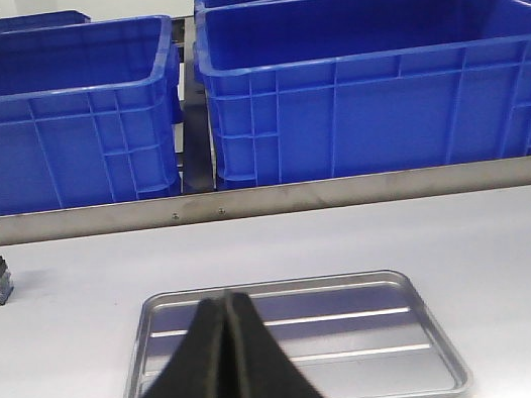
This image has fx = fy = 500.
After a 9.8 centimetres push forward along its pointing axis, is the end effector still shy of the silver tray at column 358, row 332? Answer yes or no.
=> yes
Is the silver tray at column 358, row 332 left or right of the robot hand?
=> I'm going with right.
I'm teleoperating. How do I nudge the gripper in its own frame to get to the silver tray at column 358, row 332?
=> Shift 10.9 centimetres right, 16.8 centimetres down and 23.7 centimetres forward.
